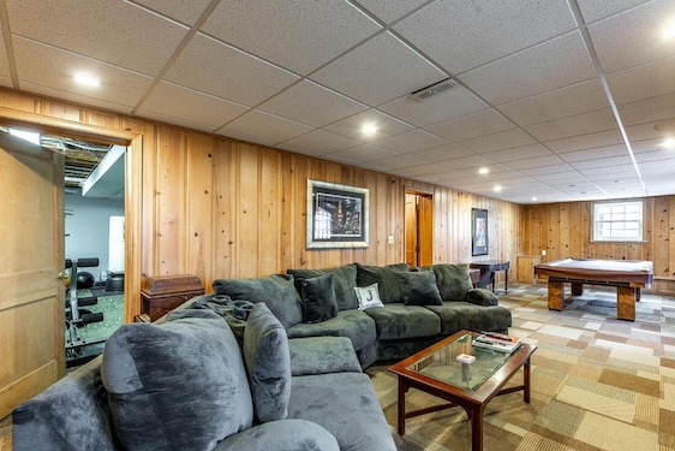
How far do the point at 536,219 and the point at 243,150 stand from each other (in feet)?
28.3

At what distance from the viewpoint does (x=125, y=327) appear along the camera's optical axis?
98 cm

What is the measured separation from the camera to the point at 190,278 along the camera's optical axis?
281cm

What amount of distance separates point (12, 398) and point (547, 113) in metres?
4.66

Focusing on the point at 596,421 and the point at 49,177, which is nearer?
the point at 596,421

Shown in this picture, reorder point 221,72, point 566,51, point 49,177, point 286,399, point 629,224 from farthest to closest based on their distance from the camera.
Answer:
point 629,224
point 49,177
point 221,72
point 566,51
point 286,399

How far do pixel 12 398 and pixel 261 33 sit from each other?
3117 millimetres

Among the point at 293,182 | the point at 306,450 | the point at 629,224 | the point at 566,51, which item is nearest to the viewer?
the point at 306,450

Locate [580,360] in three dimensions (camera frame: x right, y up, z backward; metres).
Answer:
(2.54, -1.41, -3.14)

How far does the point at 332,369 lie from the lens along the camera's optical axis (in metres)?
1.95

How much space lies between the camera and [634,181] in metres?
5.24

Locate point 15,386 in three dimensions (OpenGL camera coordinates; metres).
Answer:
(-2.41, -1.21, -2.39)

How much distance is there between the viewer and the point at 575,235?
805 centimetres

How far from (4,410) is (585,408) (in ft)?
14.0

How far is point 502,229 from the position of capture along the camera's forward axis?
814 centimetres

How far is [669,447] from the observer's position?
1800 mm

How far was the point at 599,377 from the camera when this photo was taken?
2.76m

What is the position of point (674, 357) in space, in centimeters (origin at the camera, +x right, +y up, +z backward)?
(357, -140, -316)

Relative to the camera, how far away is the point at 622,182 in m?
5.36

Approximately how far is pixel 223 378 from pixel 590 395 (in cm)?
293

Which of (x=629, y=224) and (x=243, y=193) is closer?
(x=243, y=193)

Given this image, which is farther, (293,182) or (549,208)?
(549,208)

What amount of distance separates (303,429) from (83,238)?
366 inches
